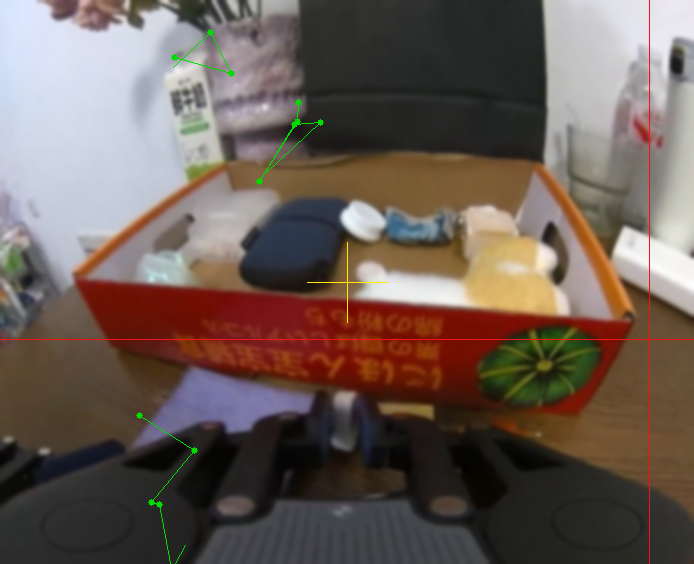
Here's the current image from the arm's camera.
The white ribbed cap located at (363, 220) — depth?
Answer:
Roughly 12.3 inches from the viewpoint.
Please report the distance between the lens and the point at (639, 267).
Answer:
9.0 inches or so.
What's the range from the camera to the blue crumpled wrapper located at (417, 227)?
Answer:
12.2 inches.
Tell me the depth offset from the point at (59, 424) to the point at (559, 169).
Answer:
8.3 inches behind.
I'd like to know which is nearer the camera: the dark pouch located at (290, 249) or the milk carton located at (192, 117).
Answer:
The dark pouch is closest.
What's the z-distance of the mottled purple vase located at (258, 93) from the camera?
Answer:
About 14.6 inches from the camera.
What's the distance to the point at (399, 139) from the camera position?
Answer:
Looks like 14.0 inches.
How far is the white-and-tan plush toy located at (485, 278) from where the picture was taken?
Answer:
Depth: 7.0 inches.
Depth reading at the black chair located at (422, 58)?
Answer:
The black chair located at (422, 58) sits about 11.8 inches away.
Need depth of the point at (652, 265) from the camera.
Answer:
About 8.7 inches.
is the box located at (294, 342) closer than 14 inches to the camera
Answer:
Yes.
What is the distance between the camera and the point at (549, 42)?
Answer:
12.2 inches or so.
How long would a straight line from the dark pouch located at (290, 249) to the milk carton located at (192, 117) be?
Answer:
Looks like 12.7 inches.
